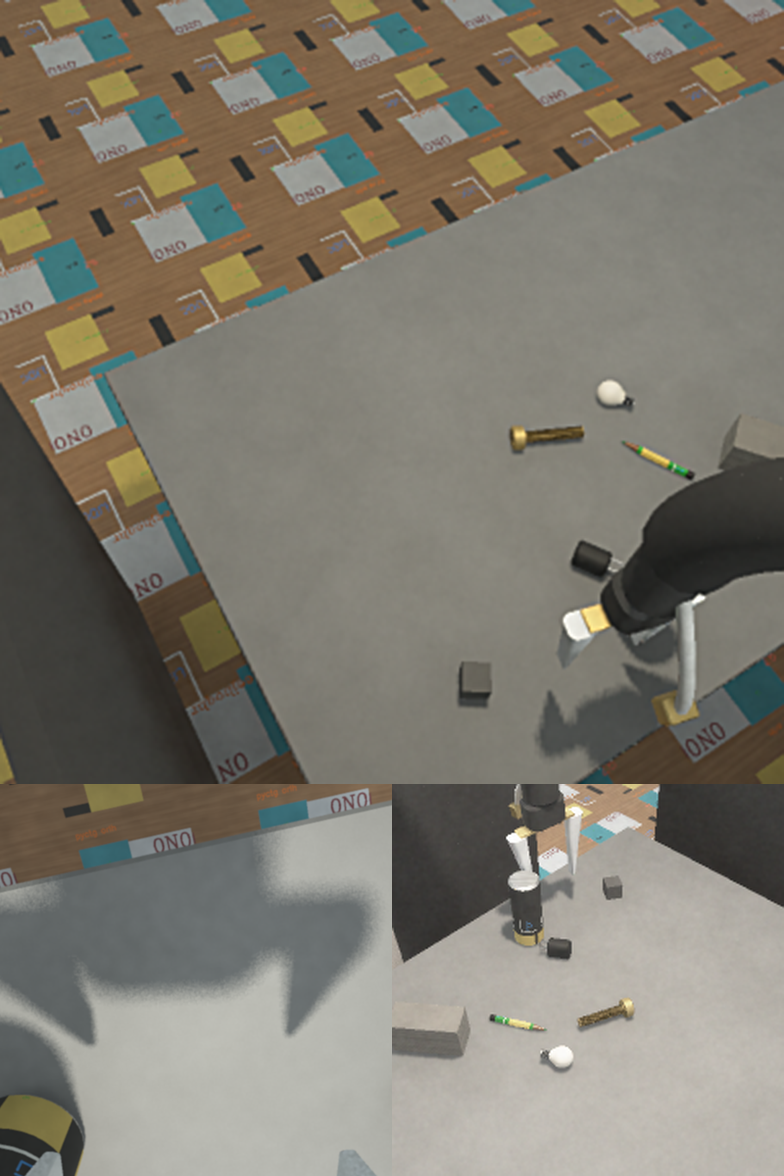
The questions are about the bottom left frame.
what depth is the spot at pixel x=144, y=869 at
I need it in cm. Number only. 15.6
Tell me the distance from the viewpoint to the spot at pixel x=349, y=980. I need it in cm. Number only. 17.4
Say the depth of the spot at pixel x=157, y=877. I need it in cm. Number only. 15.7
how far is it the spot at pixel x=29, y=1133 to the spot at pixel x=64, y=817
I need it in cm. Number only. 79.0
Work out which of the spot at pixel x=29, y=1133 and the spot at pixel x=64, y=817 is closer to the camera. spot at pixel x=29, y=1133
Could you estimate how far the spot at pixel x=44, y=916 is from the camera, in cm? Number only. 15.9
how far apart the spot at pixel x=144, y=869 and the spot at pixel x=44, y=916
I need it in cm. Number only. 4.5
